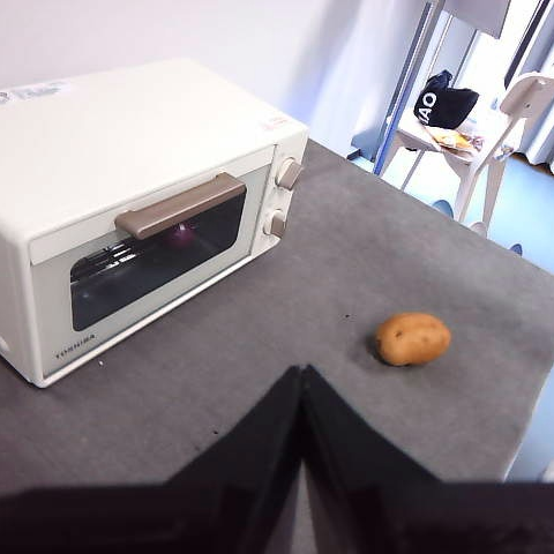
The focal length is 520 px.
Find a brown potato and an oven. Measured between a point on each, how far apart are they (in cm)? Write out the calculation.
Brown potato: pixel (412, 337), depth ≈ 61.1 cm
Oven: pixel (96, 140), depth ≈ 48.3 cm
Difference across the image ≈ 37.3 cm
Depth difference = 61.1 - 48.3 = 12.8 cm
Distance = √(difference across the image² + depth difference²) = √(37.3² + 12.8²) = 39.4 cm
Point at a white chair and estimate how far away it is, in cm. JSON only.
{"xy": [489, 127], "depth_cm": 191.7}
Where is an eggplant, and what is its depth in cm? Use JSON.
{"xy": [178, 236], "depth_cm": 53.1}
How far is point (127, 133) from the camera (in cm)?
50.4
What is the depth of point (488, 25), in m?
1.121
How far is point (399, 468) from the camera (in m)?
0.082
